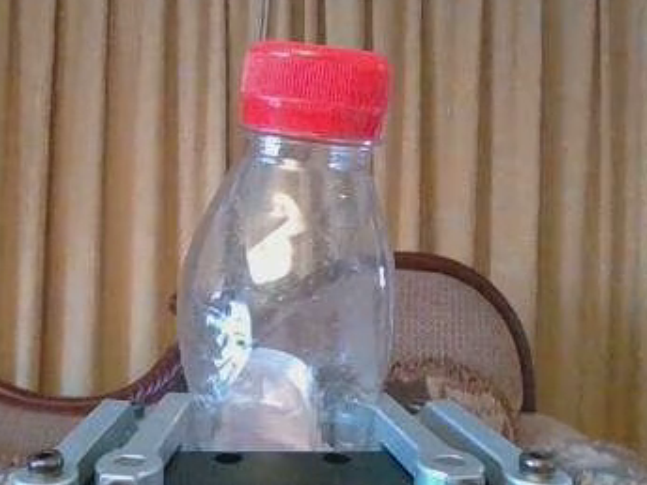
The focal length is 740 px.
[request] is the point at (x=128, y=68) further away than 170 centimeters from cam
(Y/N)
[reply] Y
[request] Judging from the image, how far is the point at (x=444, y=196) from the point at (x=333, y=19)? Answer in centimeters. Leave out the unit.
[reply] 64.1
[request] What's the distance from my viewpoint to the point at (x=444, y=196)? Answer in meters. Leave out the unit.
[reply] 2.313
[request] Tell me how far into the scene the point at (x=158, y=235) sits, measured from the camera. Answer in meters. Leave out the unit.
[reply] 2.203
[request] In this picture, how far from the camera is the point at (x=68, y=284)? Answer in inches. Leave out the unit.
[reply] 85.9
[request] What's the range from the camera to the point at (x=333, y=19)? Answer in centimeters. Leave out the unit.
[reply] 226.8
